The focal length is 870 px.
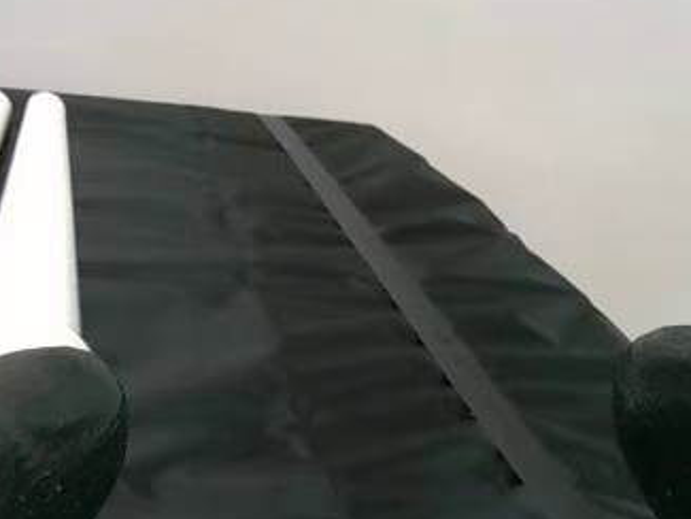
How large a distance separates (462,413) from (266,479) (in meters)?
0.077

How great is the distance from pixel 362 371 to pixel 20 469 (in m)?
0.218

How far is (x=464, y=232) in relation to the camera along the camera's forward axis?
42.6cm

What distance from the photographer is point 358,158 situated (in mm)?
519

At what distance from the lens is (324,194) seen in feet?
1.466

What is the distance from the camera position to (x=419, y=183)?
49.0 centimetres

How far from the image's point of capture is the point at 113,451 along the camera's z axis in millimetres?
88

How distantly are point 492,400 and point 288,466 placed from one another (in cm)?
8.2

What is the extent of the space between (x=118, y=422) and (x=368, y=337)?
221 millimetres

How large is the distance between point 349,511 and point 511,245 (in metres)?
0.232

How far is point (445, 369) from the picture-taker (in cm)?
29.5

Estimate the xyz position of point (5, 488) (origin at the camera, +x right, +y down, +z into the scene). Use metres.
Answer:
(-0.027, 0.018, 0.066)

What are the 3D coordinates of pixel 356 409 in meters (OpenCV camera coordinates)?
(0.003, 0.046, 0.261)

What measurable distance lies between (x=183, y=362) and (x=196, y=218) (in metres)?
0.129

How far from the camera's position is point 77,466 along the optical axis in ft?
0.257

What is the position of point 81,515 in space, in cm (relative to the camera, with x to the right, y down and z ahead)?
(-2.6, 2.5, 8.2)

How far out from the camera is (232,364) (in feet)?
0.890

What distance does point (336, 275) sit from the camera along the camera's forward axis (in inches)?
13.89
